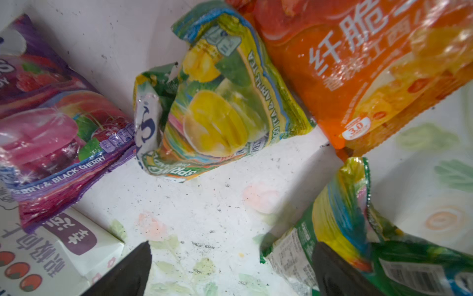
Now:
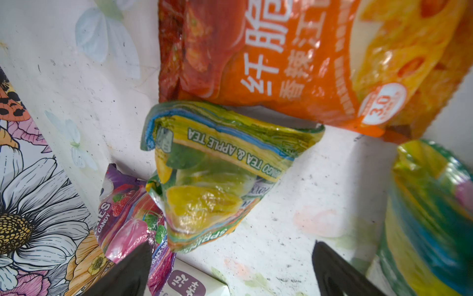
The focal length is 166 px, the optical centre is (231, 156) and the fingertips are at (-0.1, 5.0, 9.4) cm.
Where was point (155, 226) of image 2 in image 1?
[88, 137]
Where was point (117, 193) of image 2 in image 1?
[31, 62]
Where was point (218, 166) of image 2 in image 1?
[254, 101]
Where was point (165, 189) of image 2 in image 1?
[197, 89]
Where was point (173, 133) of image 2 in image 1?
[241, 42]
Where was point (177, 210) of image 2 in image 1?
[200, 116]
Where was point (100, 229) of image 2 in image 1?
out of view
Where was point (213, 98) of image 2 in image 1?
[273, 44]
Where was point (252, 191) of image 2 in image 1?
[254, 143]
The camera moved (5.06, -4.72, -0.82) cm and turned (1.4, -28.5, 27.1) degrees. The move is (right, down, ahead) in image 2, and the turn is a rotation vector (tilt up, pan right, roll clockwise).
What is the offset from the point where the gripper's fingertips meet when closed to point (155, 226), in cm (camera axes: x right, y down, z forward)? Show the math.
In image 1: (88, 137)
Lens distortion: small, but non-square pixels can throw off triangulation
Depth by eye ≈ 18.6 cm
Right of the camera ≈ -8.5 cm
Down from the camera ≈ 7.3 cm
Offset = (right, down, depth) - fingertips = (-8.5, 7.3, 18.6) - (-0.1, 5.0, 9.4) = (-8.4, 2.3, 9.2) cm
Would closing now pinch that exact spot? no
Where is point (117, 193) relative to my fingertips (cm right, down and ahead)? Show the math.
In image 1: (31, 62)
Lens distortion: small, but non-square pixels can throw off triangulation
Depth by eye ≈ 20.5 cm
Right of the camera ≈ -14.2 cm
Down from the camera ≈ 4.2 cm
Offset = (right, down, depth) - fingertips = (-14.2, 4.2, 20.5) - (-0.1, 5.0, 9.4) = (-14.1, -0.8, 11.1) cm
Would closing now pinch that exact spot? no
